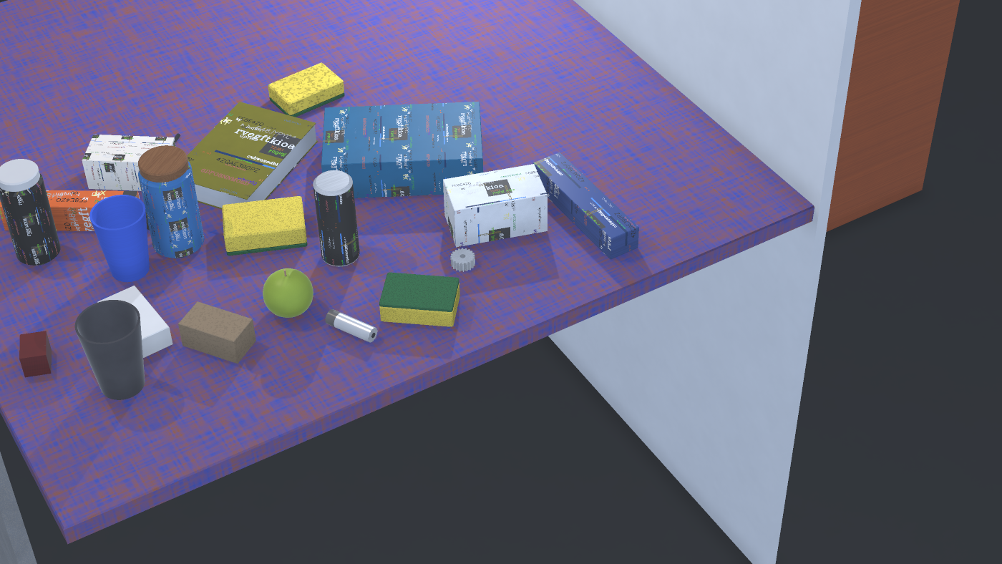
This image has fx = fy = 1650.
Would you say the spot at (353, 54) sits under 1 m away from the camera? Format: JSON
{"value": false}
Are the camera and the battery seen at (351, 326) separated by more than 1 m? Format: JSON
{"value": true}
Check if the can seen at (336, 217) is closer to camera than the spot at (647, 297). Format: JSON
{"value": true}
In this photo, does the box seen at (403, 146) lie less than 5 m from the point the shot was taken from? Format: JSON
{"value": true}
